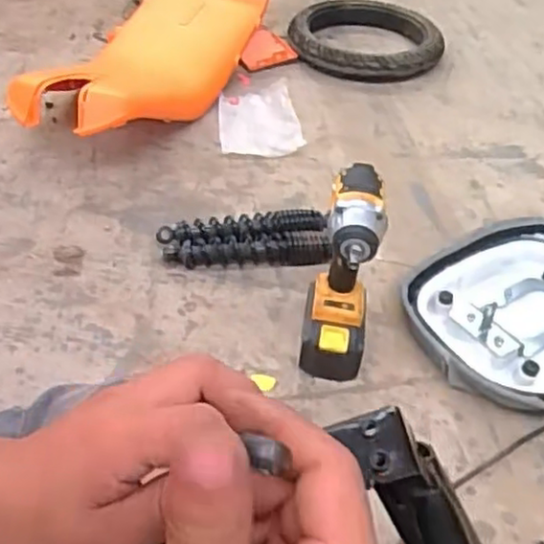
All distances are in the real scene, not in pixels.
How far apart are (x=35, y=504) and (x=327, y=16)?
1645mm

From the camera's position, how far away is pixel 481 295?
103.3 cm

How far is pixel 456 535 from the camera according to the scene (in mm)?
290

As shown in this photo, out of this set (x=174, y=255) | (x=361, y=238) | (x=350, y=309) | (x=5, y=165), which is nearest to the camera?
(x=361, y=238)

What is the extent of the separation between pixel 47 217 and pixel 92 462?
87.6cm

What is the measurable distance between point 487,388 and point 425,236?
310mm

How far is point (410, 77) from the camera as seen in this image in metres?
1.53

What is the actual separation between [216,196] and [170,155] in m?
0.16

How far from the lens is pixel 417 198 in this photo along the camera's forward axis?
1188mm

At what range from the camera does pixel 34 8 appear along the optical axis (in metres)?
1.66

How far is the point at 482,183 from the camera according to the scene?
1.27 meters

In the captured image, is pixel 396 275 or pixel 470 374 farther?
pixel 396 275

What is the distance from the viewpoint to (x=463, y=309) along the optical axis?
97.3cm

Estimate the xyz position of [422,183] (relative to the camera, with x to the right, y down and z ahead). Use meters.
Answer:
(0.265, -0.161, 1.205)

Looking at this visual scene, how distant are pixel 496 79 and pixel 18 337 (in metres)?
1.23

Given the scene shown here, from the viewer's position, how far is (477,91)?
1.53 meters

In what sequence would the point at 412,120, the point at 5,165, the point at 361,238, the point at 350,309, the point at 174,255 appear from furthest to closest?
1. the point at 412,120
2. the point at 5,165
3. the point at 174,255
4. the point at 350,309
5. the point at 361,238

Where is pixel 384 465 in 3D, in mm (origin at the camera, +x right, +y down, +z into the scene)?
(46, 79, 294)

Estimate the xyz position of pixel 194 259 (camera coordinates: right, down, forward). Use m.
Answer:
(-0.119, -0.022, 1.026)

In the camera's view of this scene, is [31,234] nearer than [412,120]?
Yes

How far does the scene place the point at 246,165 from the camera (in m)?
1.24

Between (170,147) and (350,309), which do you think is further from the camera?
(170,147)

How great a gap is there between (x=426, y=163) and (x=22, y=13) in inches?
43.76
